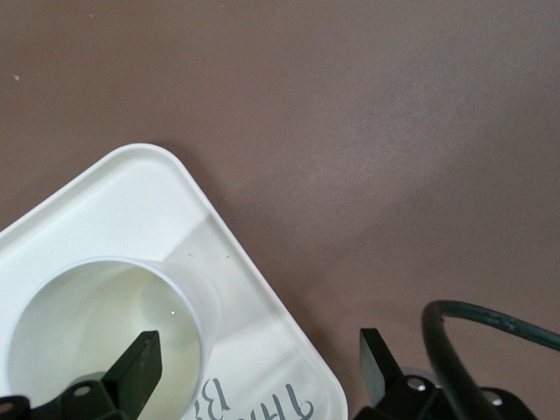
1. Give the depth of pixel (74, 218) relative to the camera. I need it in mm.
215 mm from the camera.
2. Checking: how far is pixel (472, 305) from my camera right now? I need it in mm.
The depth is 208 mm.
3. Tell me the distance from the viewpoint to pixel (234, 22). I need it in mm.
It's roughly 225 mm from the lens.
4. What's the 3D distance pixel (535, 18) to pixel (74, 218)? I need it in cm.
approx 32.5 cm
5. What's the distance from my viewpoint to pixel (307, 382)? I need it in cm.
It's about 20.5 cm away.
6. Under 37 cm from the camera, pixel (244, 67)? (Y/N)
Y
